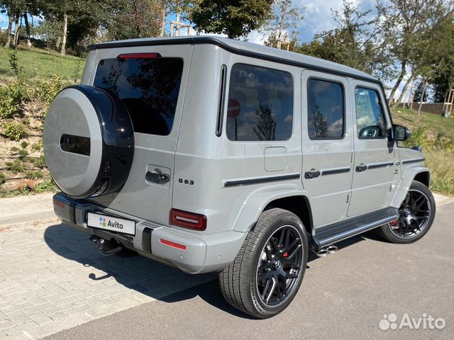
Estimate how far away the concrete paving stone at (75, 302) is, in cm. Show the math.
Edge pixels: (64, 300), (83, 300)
Actual span ≈ 15.3 cm
Span in pixels = 83 − 64 = 19 px
Focal length ≈ 410 px
Depth = focal length × actual span ÷ span in pixels = 410 × 15.3 ÷ 19 = 330.2 cm
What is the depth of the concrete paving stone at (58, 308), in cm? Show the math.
Edge pixels: (44, 310), (73, 308)
Actual span ≈ 22.8 cm
Span in pixels = √((73 − 44)² + (310 − 308)²) = 29 px
Depth = focal length × actual span ÷ span in pixels = 410 × 22.8 ÷ 29 = 322.3 cm
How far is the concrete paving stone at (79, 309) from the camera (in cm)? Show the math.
Edge pixels: (68, 311), (93, 307)
Actual span ≈ 19.6 cm
Span in pixels = √((93 − 68)² + (311 − 307)²) = 25 px
Depth = focal length × actual span ÷ span in pixels = 410 × 19.6 ÷ 25 = 321.4 cm
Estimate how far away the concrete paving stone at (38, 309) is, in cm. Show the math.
Edge pixels: (24, 312), (52, 308)
Actual span ≈ 22.0 cm
Span in pixels = √((52 − 24)² + (312 − 308)²) = 28 px
Depth = focal length × actual span ÷ span in pixels = 410 × 22.0 ÷ 28 = 322.1 cm
